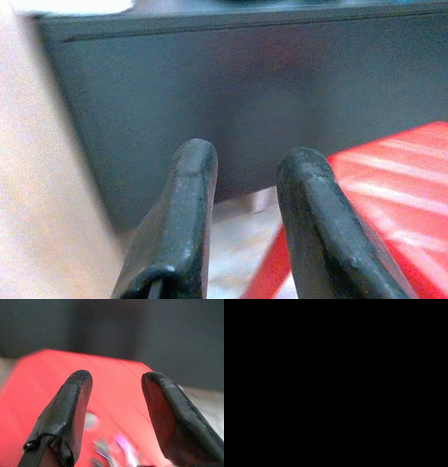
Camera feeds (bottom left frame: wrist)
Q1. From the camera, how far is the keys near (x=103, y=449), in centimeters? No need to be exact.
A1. The camera is 17 centimeters from the keys near (x=103, y=449).

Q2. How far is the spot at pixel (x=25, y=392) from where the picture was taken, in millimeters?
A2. It's about 203 millimeters away.

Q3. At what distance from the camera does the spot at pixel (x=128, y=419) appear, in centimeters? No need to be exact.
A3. 20 centimeters, roughly.

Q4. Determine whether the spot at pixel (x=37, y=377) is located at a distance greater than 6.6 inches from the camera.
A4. yes

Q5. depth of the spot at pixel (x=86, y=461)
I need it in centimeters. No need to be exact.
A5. Roughly 16 centimeters.

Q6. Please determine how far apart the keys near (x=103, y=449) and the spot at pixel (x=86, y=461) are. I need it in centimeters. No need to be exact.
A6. Best guess: 2 centimeters.

